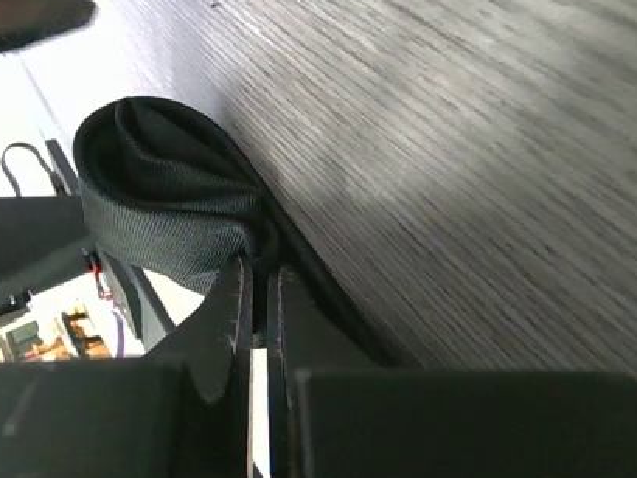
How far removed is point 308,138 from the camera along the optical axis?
0.400 feet

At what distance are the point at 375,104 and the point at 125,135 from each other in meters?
0.077

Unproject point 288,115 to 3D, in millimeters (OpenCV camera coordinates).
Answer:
(-6, -26, 126)

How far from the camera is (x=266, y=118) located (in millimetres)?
136

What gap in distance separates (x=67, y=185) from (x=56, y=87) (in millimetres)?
140

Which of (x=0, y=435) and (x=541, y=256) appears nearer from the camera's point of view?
(x=0, y=435)

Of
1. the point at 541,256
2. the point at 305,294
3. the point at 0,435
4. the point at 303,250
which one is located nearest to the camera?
the point at 0,435

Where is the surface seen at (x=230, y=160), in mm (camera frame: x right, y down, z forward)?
(-22, -20, 153)

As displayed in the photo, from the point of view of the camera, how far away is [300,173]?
132mm

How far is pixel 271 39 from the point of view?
0.390ft

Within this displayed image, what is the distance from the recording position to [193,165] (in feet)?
0.496

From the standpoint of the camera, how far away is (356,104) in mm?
103

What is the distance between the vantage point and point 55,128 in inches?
20.14

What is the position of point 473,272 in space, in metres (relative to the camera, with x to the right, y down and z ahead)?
(0.023, 0.005, 0.095)

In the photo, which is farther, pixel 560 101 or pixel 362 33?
pixel 362 33

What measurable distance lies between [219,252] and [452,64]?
82 millimetres

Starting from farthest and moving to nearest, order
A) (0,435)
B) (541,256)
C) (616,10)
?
(541,256) > (616,10) > (0,435)

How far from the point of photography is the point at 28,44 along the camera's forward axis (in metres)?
0.139

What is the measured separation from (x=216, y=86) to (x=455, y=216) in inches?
3.30

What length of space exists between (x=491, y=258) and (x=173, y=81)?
0.126 m

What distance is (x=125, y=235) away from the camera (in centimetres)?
14.6

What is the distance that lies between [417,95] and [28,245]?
5.66 inches

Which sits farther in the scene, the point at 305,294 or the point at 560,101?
the point at 305,294
